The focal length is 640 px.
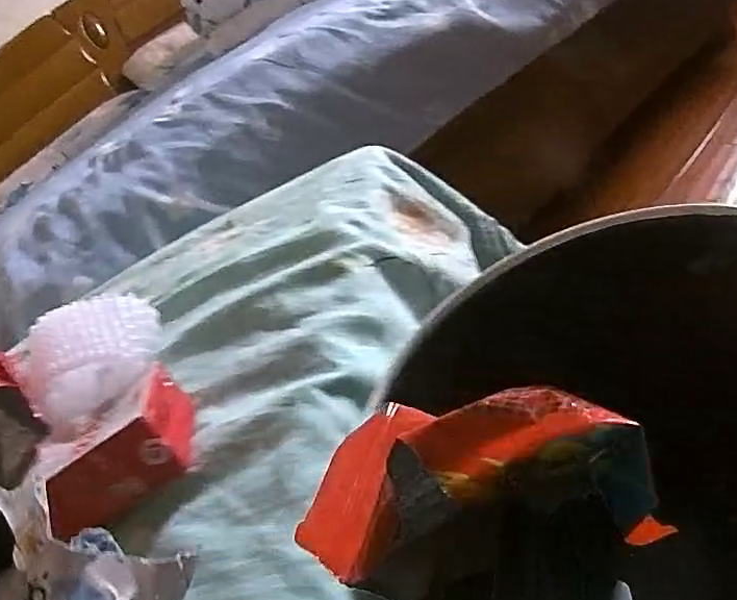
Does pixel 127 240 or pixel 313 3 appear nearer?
pixel 127 240

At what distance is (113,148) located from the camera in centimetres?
74.6

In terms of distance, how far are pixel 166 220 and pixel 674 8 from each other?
1201 millimetres

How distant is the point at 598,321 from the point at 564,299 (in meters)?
0.02

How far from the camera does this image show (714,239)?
0.24 m

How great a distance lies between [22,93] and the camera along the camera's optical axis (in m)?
2.15

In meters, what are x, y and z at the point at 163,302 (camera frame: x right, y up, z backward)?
(-0.135, 0.000, -0.408)

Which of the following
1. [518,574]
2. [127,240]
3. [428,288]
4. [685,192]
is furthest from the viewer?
[685,192]

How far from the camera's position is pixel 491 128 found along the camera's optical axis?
0.98 metres

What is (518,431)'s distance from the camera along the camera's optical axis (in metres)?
0.10

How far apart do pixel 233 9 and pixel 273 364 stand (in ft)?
5.67

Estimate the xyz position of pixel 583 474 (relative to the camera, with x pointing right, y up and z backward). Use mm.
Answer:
(35, -29, -98)

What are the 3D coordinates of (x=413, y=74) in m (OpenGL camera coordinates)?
(0.051, 0.307, -0.844)

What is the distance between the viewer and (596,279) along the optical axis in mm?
272

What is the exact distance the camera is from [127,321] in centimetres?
32.5

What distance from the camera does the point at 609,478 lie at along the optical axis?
0.323 feet

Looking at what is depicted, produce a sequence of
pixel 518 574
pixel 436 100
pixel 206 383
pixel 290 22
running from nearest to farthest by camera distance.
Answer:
pixel 518 574
pixel 206 383
pixel 436 100
pixel 290 22

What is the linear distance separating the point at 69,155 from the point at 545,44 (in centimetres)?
162.0

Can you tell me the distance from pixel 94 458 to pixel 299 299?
120 millimetres

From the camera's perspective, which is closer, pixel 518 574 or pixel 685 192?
pixel 518 574

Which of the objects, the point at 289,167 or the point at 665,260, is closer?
the point at 665,260

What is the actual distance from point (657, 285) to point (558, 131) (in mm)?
904

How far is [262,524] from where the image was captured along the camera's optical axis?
0.21 meters
